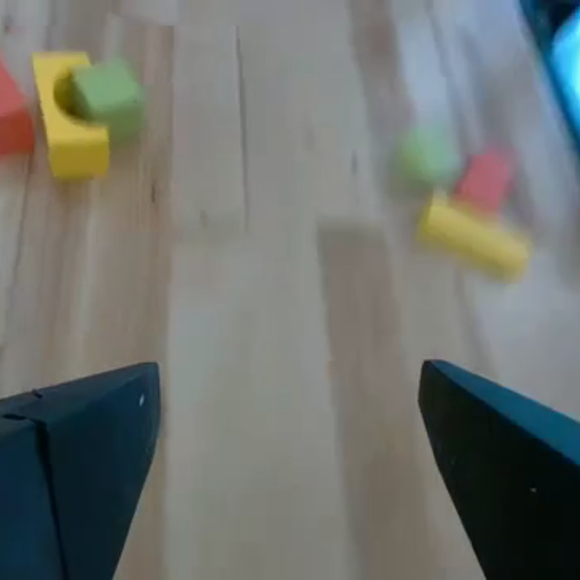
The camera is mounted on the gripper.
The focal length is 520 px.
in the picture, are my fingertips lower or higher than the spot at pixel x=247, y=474 Higher.
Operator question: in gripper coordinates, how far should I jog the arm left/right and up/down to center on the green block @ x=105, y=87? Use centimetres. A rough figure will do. 9 cm left, 7 cm up.
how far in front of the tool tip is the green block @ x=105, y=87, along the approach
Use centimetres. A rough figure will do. About 20 cm.
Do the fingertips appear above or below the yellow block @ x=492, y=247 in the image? Below.
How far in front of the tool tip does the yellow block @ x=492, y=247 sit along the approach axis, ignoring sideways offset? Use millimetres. About 226 mm.
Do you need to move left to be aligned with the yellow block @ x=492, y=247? No.
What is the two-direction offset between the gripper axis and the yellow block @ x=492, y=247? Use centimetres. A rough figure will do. 15 cm right, 3 cm down.
